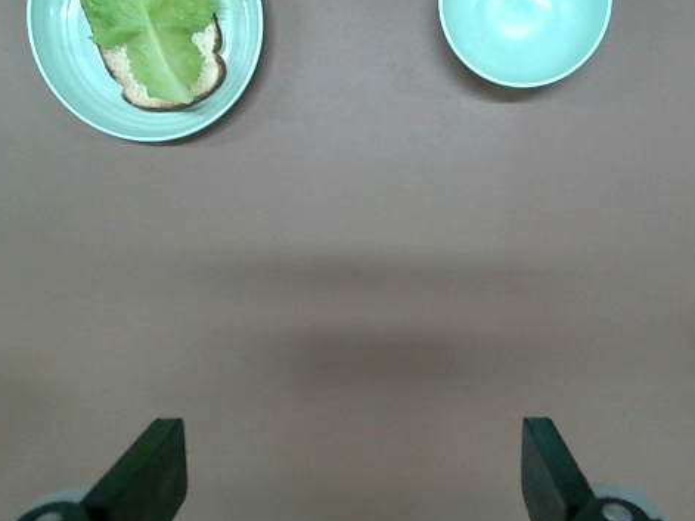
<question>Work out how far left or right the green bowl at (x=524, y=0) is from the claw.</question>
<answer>4.8 inches right</answer>
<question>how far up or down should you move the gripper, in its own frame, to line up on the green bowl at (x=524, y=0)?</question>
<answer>8.4 inches up</answer>
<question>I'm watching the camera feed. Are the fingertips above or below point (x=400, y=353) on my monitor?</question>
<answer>below</answer>
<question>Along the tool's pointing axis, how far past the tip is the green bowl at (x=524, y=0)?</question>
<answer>13.4 inches</answer>
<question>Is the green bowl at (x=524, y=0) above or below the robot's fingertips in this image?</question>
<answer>above</answer>
